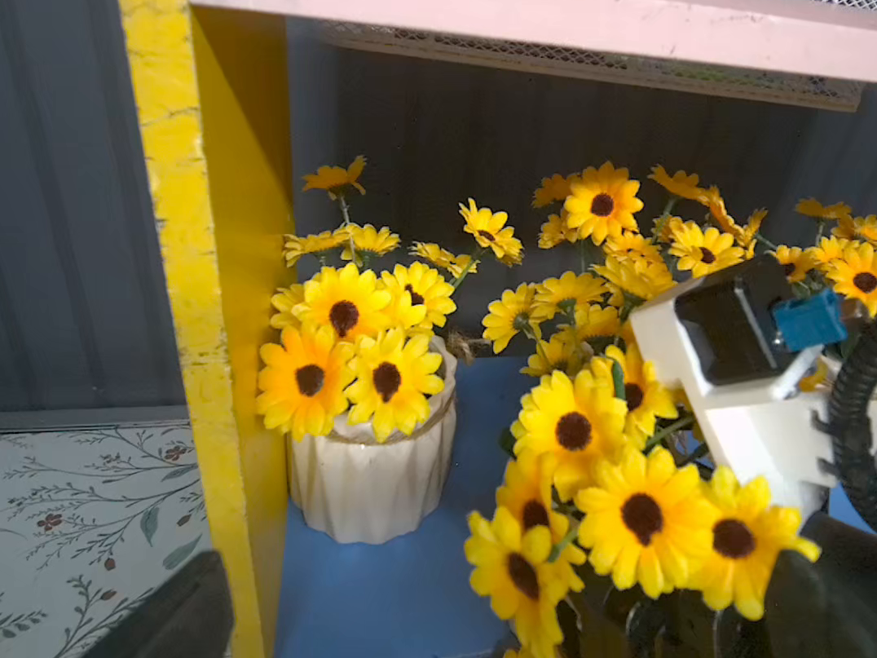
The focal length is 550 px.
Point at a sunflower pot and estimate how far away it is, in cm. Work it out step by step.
Pixel: (362, 485)
Edges: (304, 517), (456, 411)
Span in the image = √((456 - 304)² + (517 - 411)²) = 185 px
Actual span ≈ 9.2 cm
Distance from the camera = focal length · actual span / span in the image = 550 · 9.2 / 185 = 27.4 cm
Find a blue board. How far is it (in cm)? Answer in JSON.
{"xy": [384, 611], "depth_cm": 26.3}
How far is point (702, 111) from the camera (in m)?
0.527
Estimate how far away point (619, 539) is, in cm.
14.5
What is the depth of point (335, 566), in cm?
27.7
